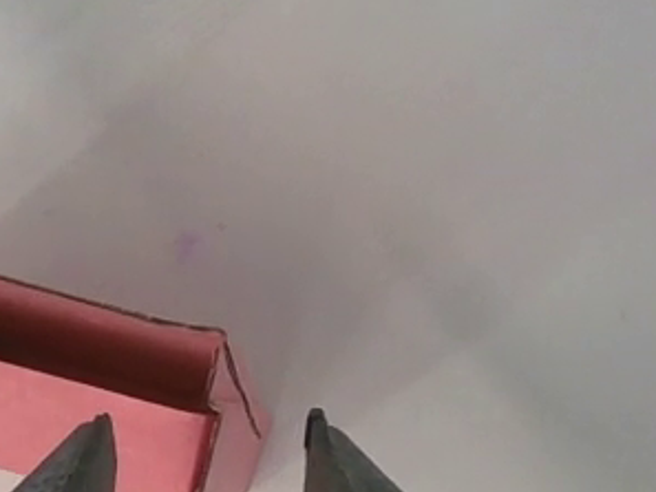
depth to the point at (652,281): 284 mm
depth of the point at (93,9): 309 mm
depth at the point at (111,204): 294 mm
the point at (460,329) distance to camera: 282 mm
